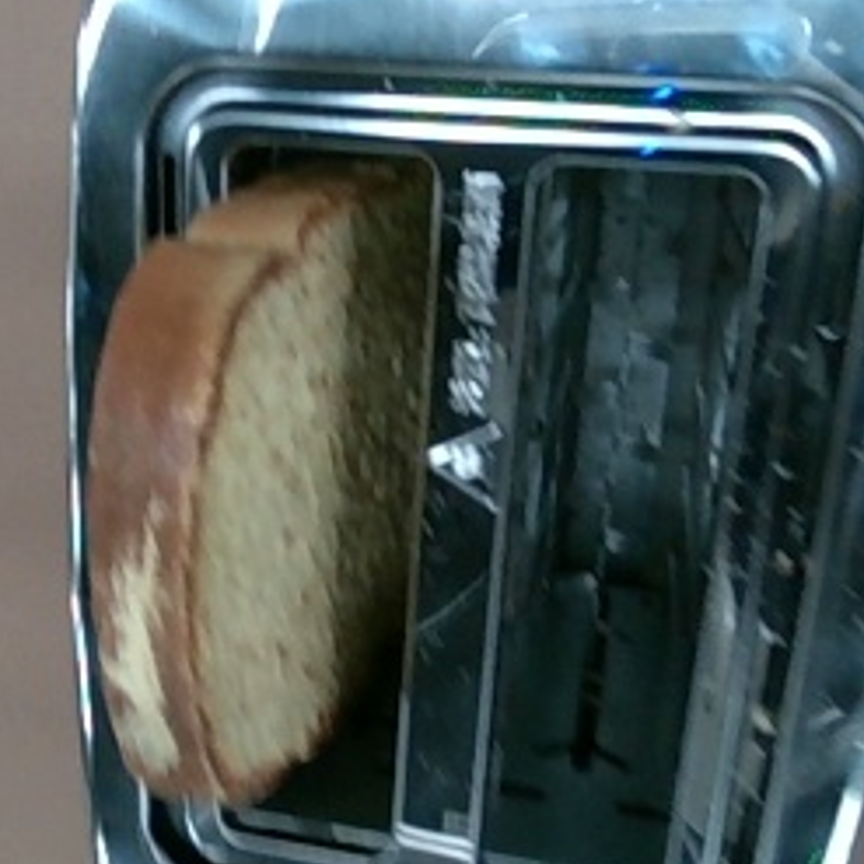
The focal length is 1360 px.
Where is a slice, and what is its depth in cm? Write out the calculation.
Pixel: (260, 393)
Opposite edges: (242, 803), (265, 181)
Span in the image = √((265 − 242)² + (803 − 181)²) = 622 px
Real span ≈ 10.8 cm
Distance = focal length × real span / span in the image = 1360 × 10.8 / 622 = 23.6 cm
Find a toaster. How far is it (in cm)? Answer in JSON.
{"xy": [662, 26], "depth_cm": 20.6}
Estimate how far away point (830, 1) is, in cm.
20.0
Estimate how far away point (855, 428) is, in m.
0.218
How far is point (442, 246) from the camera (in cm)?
22.8
